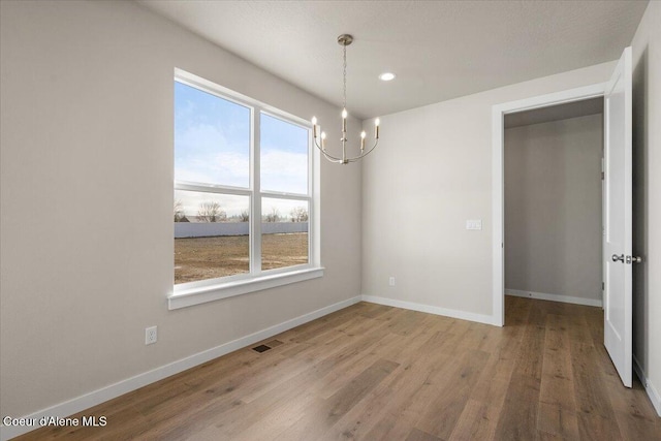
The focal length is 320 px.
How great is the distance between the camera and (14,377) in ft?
5.71

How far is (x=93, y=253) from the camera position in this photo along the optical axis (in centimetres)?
204

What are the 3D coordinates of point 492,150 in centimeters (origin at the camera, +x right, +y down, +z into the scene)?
(188, -82, 367)

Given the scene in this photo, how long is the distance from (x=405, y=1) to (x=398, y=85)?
4.52 feet

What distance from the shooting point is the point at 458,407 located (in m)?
2.03

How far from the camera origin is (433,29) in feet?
8.21

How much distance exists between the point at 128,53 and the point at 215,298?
6.47ft

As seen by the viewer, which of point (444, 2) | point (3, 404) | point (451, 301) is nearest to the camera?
point (3, 404)

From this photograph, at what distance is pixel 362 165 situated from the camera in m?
4.77

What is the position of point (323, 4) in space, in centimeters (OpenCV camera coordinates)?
(-5, -152, 223)

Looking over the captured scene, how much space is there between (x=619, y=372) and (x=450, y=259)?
186 centimetres

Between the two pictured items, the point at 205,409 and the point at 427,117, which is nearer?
the point at 205,409

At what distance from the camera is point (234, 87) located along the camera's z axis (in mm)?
2955

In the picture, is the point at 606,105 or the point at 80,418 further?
the point at 606,105

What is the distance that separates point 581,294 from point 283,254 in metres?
4.32

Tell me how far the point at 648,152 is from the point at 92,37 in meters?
3.84

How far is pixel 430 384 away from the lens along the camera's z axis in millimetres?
2312

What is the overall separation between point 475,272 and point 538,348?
1.04 m

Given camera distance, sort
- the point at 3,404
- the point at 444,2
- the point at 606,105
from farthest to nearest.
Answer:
1. the point at 606,105
2. the point at 444,2
3. the point at 3,404

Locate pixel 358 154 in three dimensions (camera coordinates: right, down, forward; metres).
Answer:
(0.43, -1.00, 4.76)

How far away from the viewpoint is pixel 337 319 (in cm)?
385

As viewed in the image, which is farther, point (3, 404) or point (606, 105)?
point (606, 105)

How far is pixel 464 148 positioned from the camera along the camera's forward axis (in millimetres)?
3889
